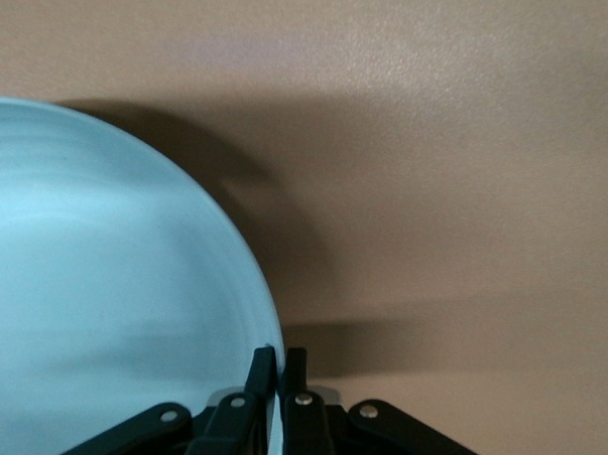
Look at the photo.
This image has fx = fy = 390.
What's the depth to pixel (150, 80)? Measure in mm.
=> Roughly 135mm from the viewpoint.
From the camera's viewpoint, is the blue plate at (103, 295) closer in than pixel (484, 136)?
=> no
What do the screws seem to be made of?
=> Silver-colored metal
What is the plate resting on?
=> The plate is on a plain tan surface.
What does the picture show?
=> A black gripper is at the rim of a light blue plate on a plain tan surface, with shadows to the plate's right.
